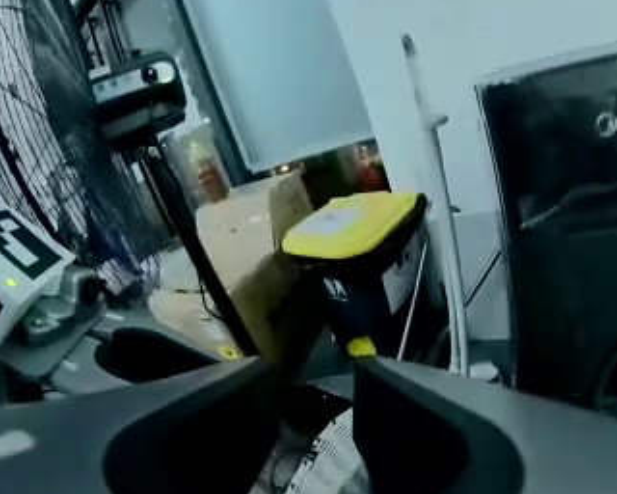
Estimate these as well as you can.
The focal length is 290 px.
<question>Estimate the camera's range to pixel 477,153.
Options: 0.809 meters | 1.716 meters | 3.641 meters | 7.725 meters</question>
<answer>0.809 meters</answer>
<question>Which of these two is further from the camera: pixel 523,286, pixel 322,350?
Options: pixel 322,350 | pixel 523,286</question>
<answer>pixel 322,350</answer>
<question>What is the direct line distance between pixel 107,101 and pixel 567,249?
Options: 0.674 meters | 2.455 meters | 1.286 meters | 4.686 meters</question>
<answer>0.674 meters</answer>
<question>Any idea how far pixel 477,153 is from pixel 450,120?
Options: 0.136 meters | 0.062 meters</question>
<answer>0.136 meters</answer>
<question>Which is more close to camera, pixel 567,249 or pixel 450,120?
Options: pixel 450,120 | pixel 567,249</question>
<answer>pixel 567,249</answer>
<question>Is pixel 107,101 in front of pixel 380,83, as seen from the camera?
Options: No | Yes</question>
<answer>Yes</answer>
<question>Length of the straight line joining pixel 322,350 and pixel 523,286?
Options: 1.029 meters | 0.711 meters | 1.489 meters | 2.155 meters</question>
<answer>1.029 meters</answer>
